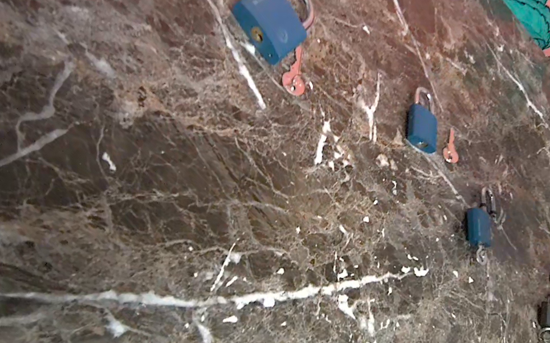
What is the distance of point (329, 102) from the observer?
1.052 feet

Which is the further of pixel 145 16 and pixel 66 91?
pixel 145 16

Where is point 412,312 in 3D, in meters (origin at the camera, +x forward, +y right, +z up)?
(0.313, 0.121, -0.116)

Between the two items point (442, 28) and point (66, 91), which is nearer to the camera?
point (66, 91)

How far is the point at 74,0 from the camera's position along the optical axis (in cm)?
23.1

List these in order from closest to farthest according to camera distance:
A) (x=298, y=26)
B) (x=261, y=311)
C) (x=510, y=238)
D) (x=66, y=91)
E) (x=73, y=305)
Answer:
1. (x=73, y=305)
2. (x=66, y=91)
3. (x=261, y=311)
4. (x=298, y=26)
5. (x=510, y=238)

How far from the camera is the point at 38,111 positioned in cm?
20.7

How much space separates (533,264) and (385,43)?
0.342 m

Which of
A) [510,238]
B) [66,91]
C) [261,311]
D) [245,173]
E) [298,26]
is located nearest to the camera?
[66,91]

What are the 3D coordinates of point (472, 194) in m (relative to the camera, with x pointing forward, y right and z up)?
(0.415, 0.229, -0.024)

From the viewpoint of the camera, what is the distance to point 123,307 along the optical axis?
20.1cm

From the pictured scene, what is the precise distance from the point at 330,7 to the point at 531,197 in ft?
1.291

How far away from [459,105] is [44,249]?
0.427 metres

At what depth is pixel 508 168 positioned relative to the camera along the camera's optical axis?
48.2cm

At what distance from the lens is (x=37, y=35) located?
21.6 cm

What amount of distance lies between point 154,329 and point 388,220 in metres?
0.205

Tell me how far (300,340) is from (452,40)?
40.3cm

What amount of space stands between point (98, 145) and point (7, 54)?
0.171 ft

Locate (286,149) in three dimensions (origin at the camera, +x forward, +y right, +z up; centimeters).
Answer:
(28.4, 1.0, 1.4)

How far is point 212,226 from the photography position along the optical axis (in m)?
0.237

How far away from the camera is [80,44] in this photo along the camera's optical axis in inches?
8.92

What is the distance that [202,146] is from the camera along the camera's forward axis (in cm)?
24.9

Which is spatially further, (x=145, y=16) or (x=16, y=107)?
(x=145, y=16)
